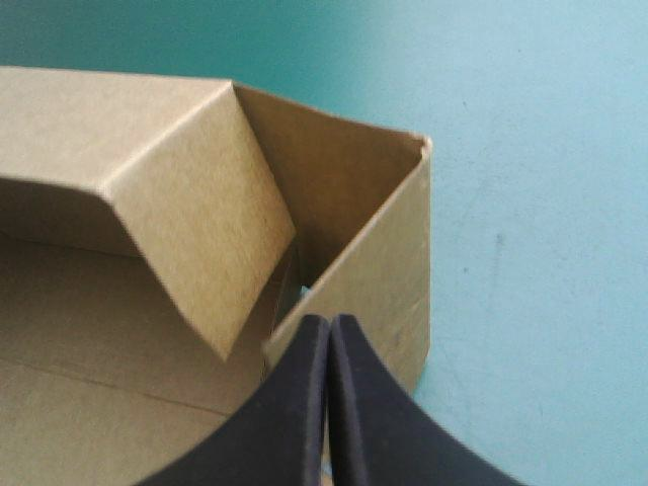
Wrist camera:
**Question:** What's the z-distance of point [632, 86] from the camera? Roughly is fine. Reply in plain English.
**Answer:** Estimated at 45 cm.

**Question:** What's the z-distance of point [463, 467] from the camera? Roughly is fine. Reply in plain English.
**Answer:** Estimated at 6 cm.

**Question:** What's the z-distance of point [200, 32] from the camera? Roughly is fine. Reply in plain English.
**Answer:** Estimated at 58 cm.

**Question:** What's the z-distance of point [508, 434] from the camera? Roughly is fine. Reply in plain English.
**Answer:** Estimated at 31 cm.

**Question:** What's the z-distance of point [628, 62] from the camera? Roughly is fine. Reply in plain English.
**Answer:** Estimated at 47 cm.

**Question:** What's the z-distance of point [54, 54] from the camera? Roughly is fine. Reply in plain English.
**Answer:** Estimated at 60 cm.

